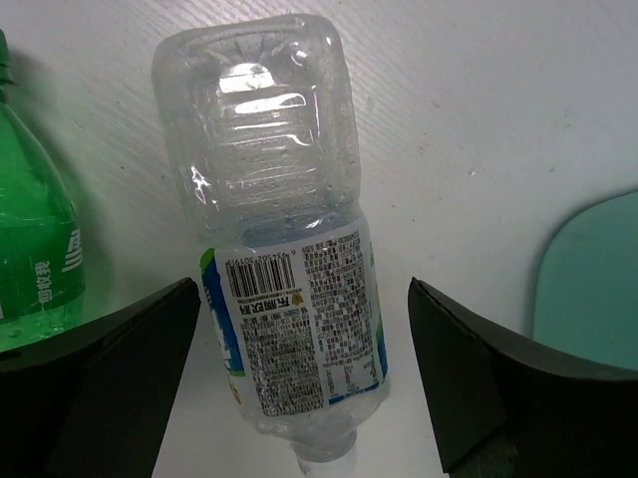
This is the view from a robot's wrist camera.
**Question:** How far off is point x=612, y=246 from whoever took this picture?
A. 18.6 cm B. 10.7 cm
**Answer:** A. 18.6 cm

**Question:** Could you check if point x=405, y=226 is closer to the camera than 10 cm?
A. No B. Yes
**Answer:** A. No

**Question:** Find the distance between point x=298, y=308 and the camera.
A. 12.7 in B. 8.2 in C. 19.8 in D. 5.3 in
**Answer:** D. 5.3 in

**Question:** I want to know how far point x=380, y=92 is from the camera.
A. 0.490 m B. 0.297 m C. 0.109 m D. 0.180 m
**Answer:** D. 0.180 m

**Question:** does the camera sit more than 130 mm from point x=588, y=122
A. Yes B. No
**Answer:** A. Yes

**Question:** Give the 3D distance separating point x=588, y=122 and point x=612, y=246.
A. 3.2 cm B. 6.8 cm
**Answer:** B. 6.8 cm

